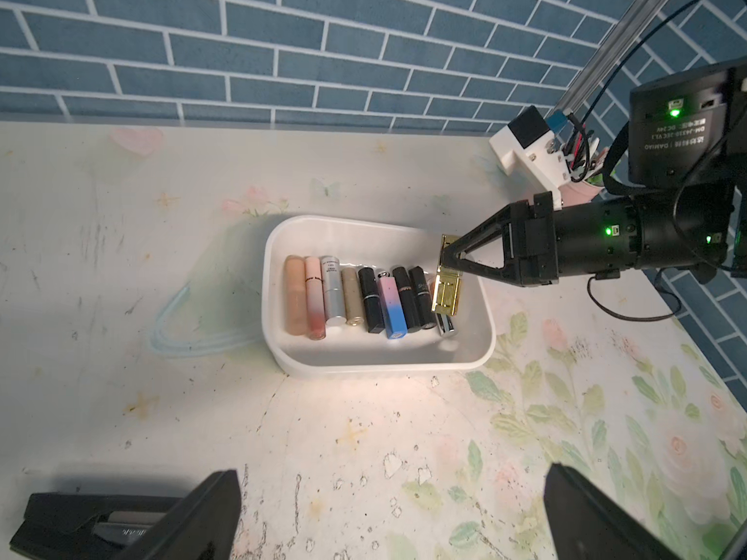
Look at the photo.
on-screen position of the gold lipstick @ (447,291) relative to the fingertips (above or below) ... above
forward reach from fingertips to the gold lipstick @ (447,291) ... 23.3 centimetres
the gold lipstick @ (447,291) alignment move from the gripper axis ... 5.7 centimetres to the right / 6.6 centimetres down
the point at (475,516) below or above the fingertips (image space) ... below
